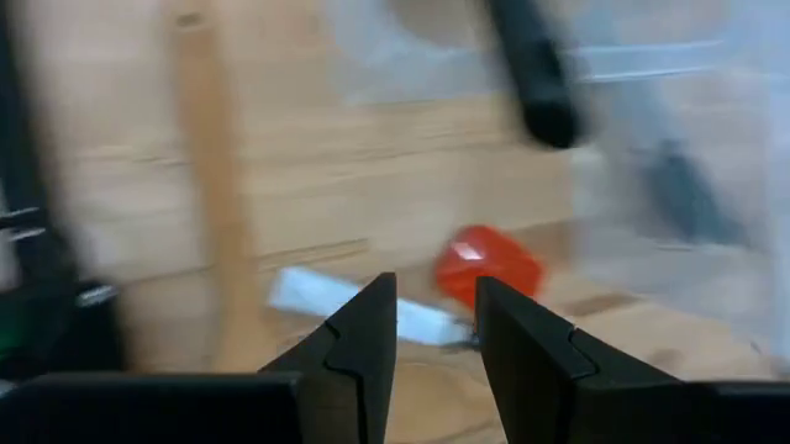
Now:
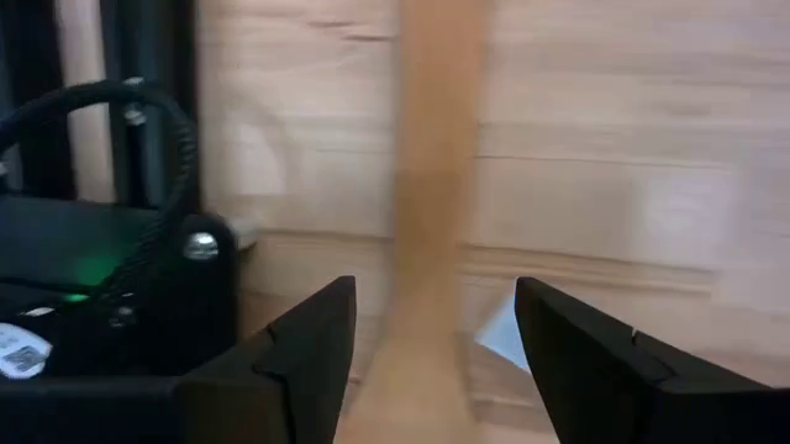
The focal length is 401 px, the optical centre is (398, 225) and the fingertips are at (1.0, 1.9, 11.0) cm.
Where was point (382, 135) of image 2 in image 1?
[189, 212]
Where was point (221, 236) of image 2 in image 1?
[104, 289]
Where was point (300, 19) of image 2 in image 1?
[128, 159]
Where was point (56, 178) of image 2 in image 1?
out of view
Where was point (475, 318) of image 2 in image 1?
[264, 295]
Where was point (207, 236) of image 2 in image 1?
[95, 291]
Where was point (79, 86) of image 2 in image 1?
out of view
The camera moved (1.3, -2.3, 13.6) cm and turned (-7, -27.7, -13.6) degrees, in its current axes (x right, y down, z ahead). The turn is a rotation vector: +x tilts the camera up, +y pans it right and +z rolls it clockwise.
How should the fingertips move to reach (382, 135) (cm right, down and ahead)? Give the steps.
In image 1: (189, 212)
Lens distortion: small
Without the rotation = (189, 212) rotated by (7, 27.7, 13.6) degrees = (410, 144)
Disparity in x = 410 - 382 = 28 px
Pixels from centre = 410 - 398 = 12 px
Depth = (focal length * move right - pixels from centre * move ahead) / disparity = (401 * 1.3 - 12 * 13.6) / 28 = (521.3 - 163.2) / 28 = 358.1 / 28 = 12.8 cm
Right of the camera = (x - centre x) * depth / focal length = (382 - 398) * 12.8 / 401 = -0.5 cm
Down from the camera = (y - centre y) * depth / focal length = (135 - 225) * 12.8 / 401 = -2.9 cm
From the fingertips = (right, down, depth) - fingertips = (-0.5, -2.9, 12.8) - (1.0, 1.9, 11.0) = (-1.5, -4.8, 1.8) cm
Would the fingertips close on that exact spot? no
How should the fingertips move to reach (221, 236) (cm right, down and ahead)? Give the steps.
In image 1: (104, 289)
Lens distortion: small
Without the rotation = (104, 289) rotated by (7, 27.7, 13.6) degrees = (337, 195)
Disparity in x = 337 - 221 = 116 px
Pixels from centre = 337 - 398 = -61 px
Depth = (focal length * move right - pixels from centre * move ahead) / disparity = (401 * 1.3 - (-61) * 13.6) / 116 = (521.3 - (-829.6)) / 116 = 1350.9 / 116 = 11.6 cm
Right of the camera = (x - centre x) * depth / focal length = (221 - 398) * 11.6 / 401 = -5.1 cm
Down from the camera = (y - centre y) * depth / focal length = (236 - 225) * 11.6 / 401 = 0.3 cm
From the fingertips = (right, down, depth) - fingertips = (-5.1, 0.3, 11.6) - (1.0, 1.9, 11.0) = (-6.1, -1.6, 0.6) cm
Would the fingertips close on that exact spot? no
